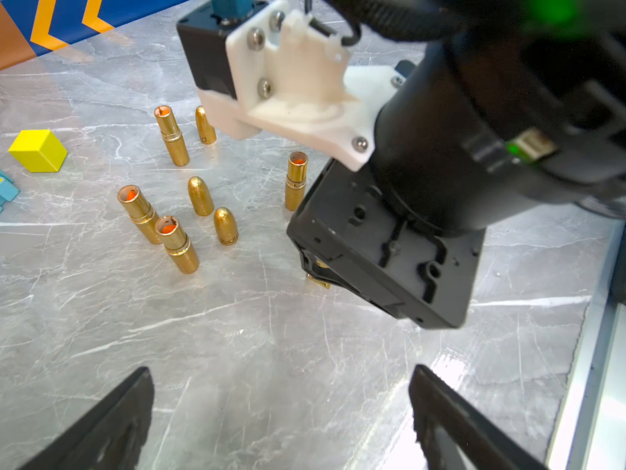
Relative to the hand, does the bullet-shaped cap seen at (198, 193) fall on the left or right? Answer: Left
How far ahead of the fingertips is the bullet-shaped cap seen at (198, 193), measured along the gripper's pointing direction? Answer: 16.4 cm
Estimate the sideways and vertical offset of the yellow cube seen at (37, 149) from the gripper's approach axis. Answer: 24.3 cm to the left; 3.7 cm up
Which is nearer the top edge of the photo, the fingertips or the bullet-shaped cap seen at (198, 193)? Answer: The bullet-shaped cap seen at (198, 193)
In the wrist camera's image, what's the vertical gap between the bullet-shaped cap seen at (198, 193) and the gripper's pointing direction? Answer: 0.8 cm up
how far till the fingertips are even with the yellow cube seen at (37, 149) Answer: 20.4 cm
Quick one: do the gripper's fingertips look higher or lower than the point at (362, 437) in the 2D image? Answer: Higher
